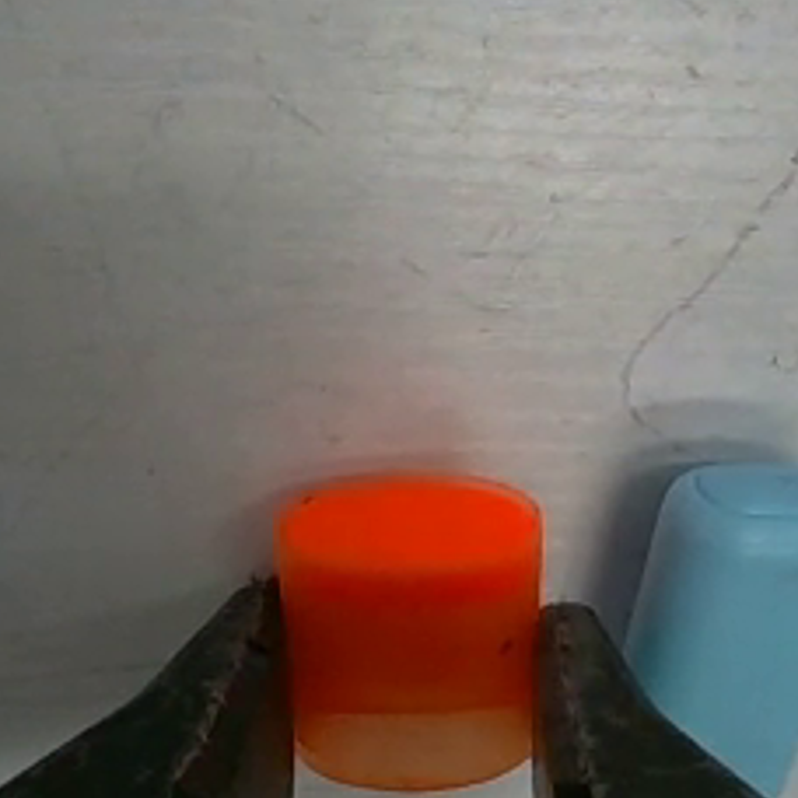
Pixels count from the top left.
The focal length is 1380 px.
The orange cap at 407,575 and the blue pen cap at 757,558 sit about 0.04 m from each other.
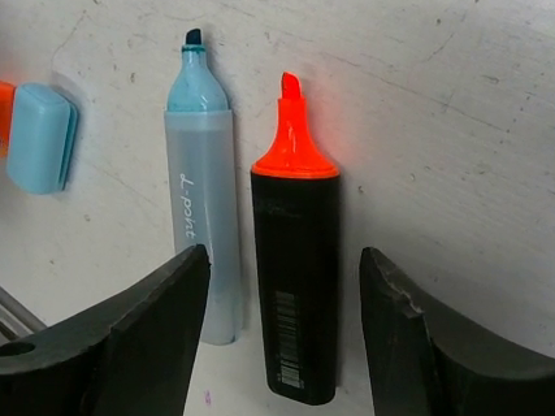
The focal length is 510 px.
The blue marker at 198,115 and the orange marker at 294,177 sit about 0.04 m from each other.
